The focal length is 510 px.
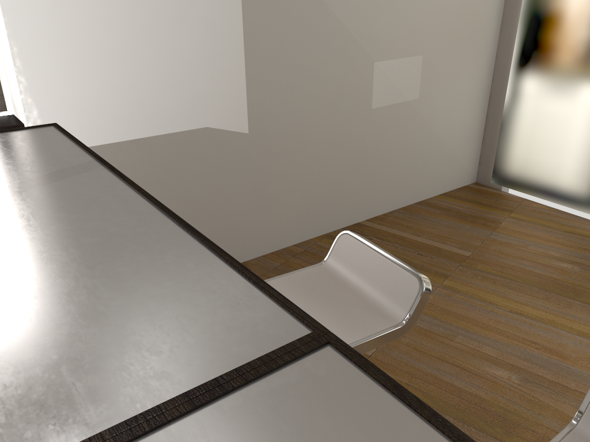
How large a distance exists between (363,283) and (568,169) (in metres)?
2.95

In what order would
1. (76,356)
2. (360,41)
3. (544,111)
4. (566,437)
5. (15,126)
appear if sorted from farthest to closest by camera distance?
(544,111)
(360,41)
(15,126)
(566,437)
(76,356)

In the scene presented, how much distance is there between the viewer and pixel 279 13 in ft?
9.00

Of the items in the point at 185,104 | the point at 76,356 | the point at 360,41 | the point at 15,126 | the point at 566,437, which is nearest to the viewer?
the point at 76,356

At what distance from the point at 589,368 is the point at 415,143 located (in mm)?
1989

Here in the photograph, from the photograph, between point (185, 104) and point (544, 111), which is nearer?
point (185, 104)

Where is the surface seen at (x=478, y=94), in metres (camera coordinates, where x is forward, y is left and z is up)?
(4.07, -1.46, 1.01)

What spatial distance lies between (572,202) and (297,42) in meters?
2.42

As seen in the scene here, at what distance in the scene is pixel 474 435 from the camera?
6.43ft

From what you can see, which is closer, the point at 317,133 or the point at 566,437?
the point at 566,437

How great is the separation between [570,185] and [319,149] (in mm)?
1980

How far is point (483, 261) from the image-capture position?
319 cm

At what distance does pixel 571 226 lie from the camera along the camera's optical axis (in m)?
3.66

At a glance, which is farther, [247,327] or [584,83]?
[584,83]

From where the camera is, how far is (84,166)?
136cm

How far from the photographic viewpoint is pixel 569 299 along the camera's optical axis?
2.81 m

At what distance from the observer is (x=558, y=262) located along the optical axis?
319 cm

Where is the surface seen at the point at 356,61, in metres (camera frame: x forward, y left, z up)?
(3.18, -0.38, 0.99)

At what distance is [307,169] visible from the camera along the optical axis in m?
3.24

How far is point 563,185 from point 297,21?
7.85 ft

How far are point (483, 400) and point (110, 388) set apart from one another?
1895mm

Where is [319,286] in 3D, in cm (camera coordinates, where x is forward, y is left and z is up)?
(155, -7, -20)

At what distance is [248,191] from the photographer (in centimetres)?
302
